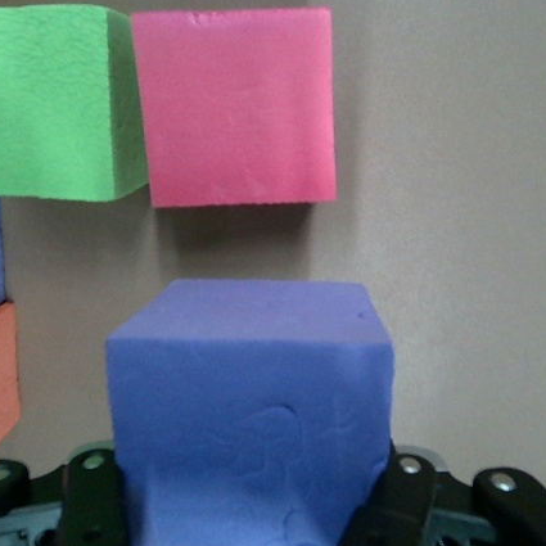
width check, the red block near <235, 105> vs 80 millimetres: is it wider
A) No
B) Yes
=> A
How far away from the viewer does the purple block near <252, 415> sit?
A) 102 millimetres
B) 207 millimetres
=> A
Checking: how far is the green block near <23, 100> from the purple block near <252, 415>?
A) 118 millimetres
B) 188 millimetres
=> A
